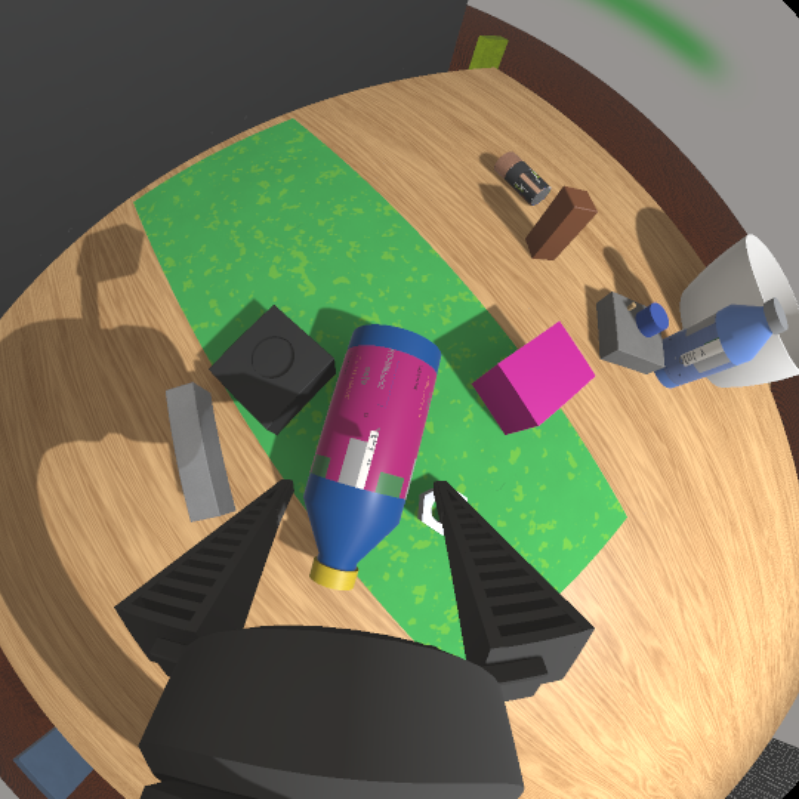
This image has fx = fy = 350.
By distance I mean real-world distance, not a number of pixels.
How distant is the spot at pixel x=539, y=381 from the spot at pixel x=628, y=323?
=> 152 millimeters
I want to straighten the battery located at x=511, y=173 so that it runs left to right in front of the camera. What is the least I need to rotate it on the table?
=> 55°
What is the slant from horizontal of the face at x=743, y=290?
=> 89°
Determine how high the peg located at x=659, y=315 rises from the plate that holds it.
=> 23 millimeters
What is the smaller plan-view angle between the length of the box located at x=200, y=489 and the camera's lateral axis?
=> 73°
